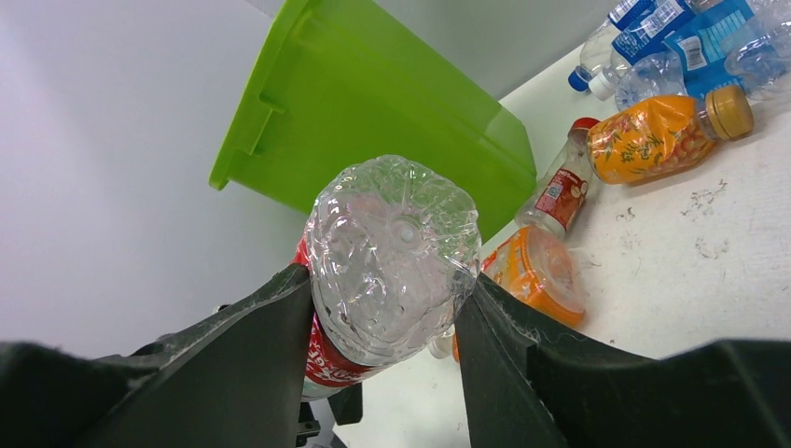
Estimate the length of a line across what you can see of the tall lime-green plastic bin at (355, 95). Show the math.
Actual span ~ 38.8 cm
Edge pixels: (248, 82), (532, 159)
Span in the image = sqrt((532 - 248)**2 + (159 - 82)**2) = 294 px
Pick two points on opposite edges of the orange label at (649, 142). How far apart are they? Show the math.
Actual span ~ 6.5 cm
Edge pixels: (637, 104), (660, 173)
Span in the image = sqrt((660 - 637)**2 + (173 - 104)**2) = 73 px
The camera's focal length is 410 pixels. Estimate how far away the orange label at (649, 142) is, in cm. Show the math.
Depth = focal length * actual span / span in the image = 410 * 6.5 / 73 = 36.5 cm
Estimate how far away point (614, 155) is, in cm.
36.9
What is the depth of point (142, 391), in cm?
4.6
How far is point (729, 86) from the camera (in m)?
0.313
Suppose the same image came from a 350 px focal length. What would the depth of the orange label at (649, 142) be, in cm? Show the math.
Depth = focal length * actual span / span in the image = 350 * 6.5 / 73 = 31.2 cm
